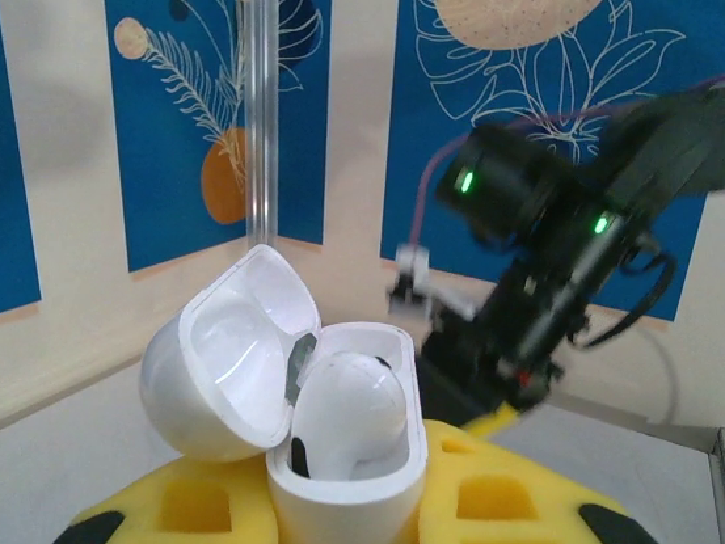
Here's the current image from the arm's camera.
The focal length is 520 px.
straight-line distance the surface at (574, 476) to the seated white earbud located at (350, 400) (centimeters): 58
farther item, the seated white earbud located at (350, 400) vs the surface at (7, 34): surface at (7, 34)
the surface at (574, 476) distance to camera (centimeters): 56
depth at the surface at (85, 235) (centimeters): 64
depth reading for the surface at (688, 8) (centimeters): 58
3D distance between the surface at (122, 169) and the surface at (688, 8) (centimeters): 71
the surface at (122, 169) distance from lens (centimeters): 67
greater camera distance (the surface at (585, 401), the surface at (623, 463)): surface at (585, 401)
